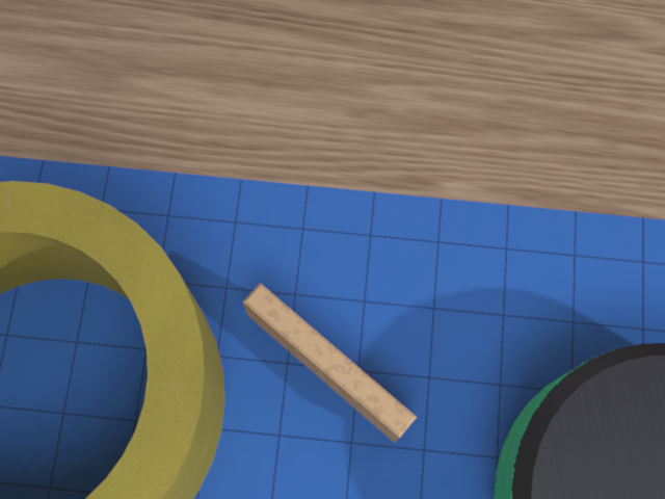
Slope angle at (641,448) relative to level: 0 degrees
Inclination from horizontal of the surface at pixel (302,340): 1 degree
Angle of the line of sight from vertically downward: 17 degrees
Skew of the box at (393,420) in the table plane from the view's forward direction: 51 degrees
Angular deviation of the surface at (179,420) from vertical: 90 degrees
